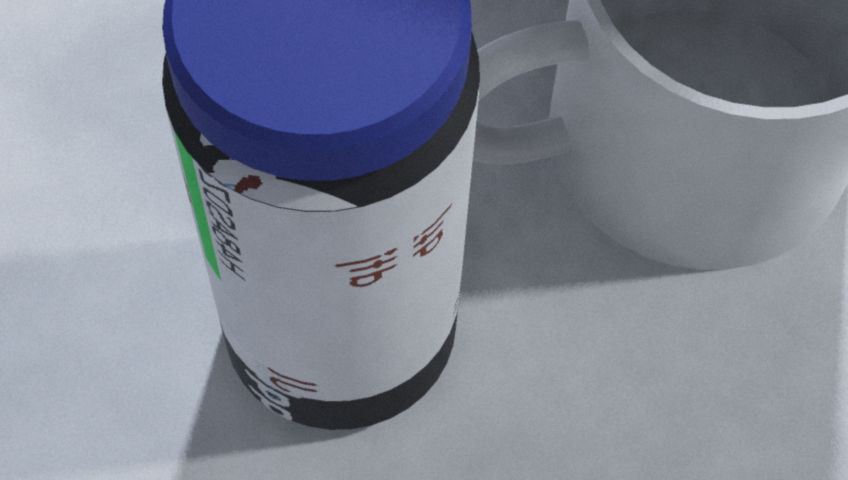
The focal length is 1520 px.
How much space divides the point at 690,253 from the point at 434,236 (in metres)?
0.120

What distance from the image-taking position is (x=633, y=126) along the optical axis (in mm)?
368

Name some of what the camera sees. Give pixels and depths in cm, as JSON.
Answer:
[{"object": "mug", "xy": [678, 139], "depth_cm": 36.1}]

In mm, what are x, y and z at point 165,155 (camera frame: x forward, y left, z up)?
(428, 73, 24)

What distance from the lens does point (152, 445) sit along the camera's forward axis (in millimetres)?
390

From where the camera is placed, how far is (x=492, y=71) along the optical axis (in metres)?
0.364

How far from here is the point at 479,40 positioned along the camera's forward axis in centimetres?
44.7

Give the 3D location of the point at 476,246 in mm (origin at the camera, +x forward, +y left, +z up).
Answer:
(417, -14, -2)

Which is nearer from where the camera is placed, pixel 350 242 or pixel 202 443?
pixel 350 242

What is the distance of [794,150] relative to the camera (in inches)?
14.09

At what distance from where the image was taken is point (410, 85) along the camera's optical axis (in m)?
0.267

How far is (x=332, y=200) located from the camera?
0.912 feet

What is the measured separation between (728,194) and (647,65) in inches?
1.81

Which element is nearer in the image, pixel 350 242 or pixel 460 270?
pixel 350 242

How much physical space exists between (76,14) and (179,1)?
0.185 meters

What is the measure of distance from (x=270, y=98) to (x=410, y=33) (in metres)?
0.028

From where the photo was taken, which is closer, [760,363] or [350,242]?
[350,242]

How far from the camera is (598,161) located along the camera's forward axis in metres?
0.394
